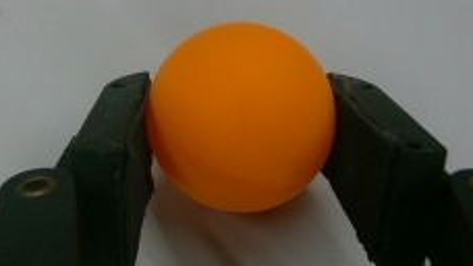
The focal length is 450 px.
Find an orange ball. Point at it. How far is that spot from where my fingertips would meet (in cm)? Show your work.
Where the fingertips would meet: pixel (236, 108), depth ≈ 11.2 cm
Orange ball: pixel (241, 104), depth ≈ 7.0 cm
Forward = object depth - fingertip depth = 7.0 - 11.2 = -4.2 cm
Right of the fingertips ≈ -0.2 cm
Down from the fingertips ≈ -0.3 cm
Straight-line distance = √(forward² + right² + down²) = √((-4.2)² + (-0.2)² + (-0.3)²) = 4.2 cm
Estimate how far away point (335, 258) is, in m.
0.108
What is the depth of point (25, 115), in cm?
12.2
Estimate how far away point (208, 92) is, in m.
0.072
